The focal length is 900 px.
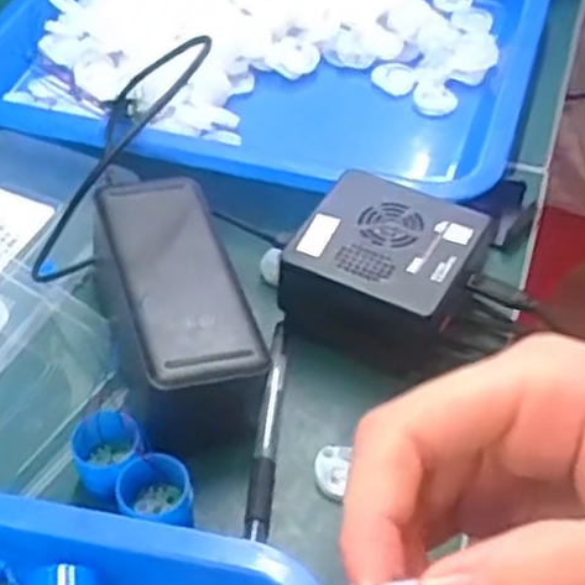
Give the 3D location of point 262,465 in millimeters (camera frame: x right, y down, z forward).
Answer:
(-13, 74, 382)

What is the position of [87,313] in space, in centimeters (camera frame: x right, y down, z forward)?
(-10.3, 1.1, 44.3)

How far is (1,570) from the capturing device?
33.1 cm

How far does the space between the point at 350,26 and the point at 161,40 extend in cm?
12.1

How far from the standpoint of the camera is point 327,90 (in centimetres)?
56.9

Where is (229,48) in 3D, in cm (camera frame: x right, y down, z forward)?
(-4.1, -15.3, 57.5)

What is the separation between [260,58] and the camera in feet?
1.904

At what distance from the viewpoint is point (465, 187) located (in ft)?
1.531

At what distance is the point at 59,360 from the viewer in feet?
1.368

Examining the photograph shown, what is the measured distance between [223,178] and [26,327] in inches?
6.01

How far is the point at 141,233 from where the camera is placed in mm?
411

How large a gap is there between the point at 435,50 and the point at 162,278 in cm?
27.7

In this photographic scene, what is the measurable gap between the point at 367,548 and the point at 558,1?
23.60 inches

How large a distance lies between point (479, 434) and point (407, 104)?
0.398 meters

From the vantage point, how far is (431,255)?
412 millimetres

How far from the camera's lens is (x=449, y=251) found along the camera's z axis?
413mm

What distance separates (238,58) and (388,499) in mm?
440

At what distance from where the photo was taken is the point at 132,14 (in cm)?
58.6

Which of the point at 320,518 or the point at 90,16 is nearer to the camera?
the point at 320,518
